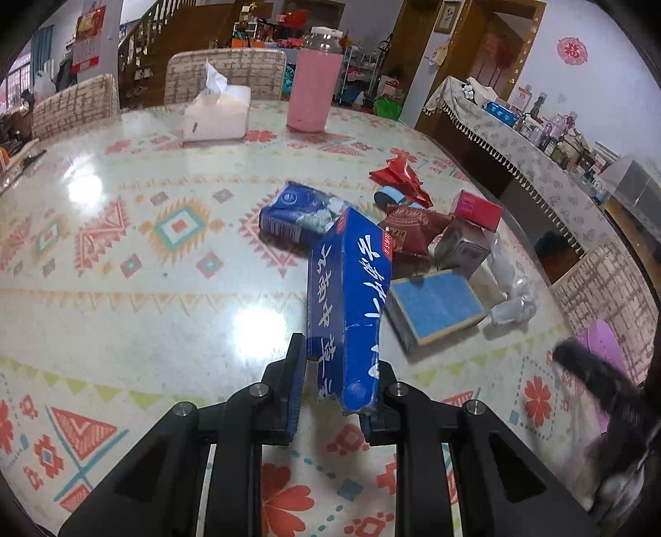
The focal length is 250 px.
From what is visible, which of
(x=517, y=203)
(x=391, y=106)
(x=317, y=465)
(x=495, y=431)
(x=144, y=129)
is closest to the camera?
(x=495, y=431)

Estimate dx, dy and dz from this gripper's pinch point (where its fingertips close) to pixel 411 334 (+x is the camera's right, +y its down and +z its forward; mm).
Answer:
(56, 6, 32)

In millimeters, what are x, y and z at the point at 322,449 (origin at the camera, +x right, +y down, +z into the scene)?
(-4, 99, 120)

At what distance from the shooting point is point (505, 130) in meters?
0.873

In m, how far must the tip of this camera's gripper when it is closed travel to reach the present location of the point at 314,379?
0.033

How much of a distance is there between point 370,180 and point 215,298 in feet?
0.789

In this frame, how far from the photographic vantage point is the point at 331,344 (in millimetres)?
90

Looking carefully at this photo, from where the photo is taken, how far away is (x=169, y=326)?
142 millimetres

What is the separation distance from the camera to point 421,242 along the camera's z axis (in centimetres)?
19.0

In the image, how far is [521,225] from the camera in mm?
1352

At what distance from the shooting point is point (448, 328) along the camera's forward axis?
0.557 feet

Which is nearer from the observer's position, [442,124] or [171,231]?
[171,231]

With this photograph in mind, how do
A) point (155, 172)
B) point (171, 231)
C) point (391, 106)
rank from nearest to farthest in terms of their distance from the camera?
point (171, 231) < point (155, 172) < point (391, 106)

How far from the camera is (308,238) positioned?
0.198 meters

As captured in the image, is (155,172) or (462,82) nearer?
(155,172)

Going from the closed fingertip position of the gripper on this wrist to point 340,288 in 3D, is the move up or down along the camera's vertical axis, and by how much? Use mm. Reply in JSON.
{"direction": "up", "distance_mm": 30}

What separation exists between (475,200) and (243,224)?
0.201 meters

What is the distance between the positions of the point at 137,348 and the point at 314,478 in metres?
0.135

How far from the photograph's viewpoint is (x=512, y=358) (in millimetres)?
185

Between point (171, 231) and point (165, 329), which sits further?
point (171, 231)

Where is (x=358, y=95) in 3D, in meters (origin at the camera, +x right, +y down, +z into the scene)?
(0.435, -2.672, 3.072)

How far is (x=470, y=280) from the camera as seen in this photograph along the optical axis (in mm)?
236

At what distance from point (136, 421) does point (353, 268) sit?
15.3 cm

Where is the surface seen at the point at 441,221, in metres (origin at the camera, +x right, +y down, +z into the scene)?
(0.100, -0.047, 0.206)

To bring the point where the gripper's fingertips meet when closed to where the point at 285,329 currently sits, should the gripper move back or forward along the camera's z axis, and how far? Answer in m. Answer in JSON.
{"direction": "forward", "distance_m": 0.032}

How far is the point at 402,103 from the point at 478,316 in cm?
329.7

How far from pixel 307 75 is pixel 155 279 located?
34.6cm
